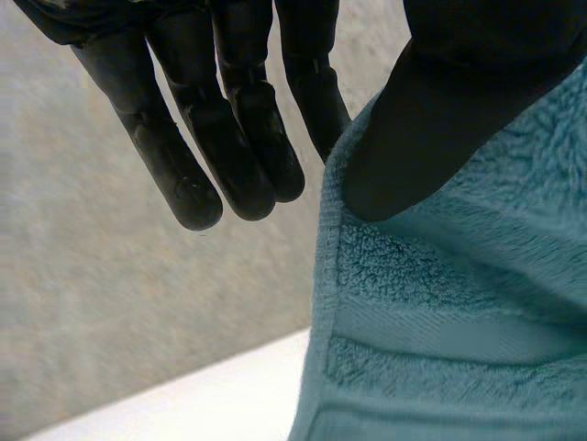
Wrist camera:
The camera sees the surface at (64, 110) at a depth of 54.1 centimetres.
The surface at (9, 240) is at a depth of 51.9 centimetres.
The camera is separated from the surface at (283, 346) by 56.4 centimetres.
The real-world distance between the surface at (115, 322) and the surface at (242, 421) is approximately 28.2 centimetres.
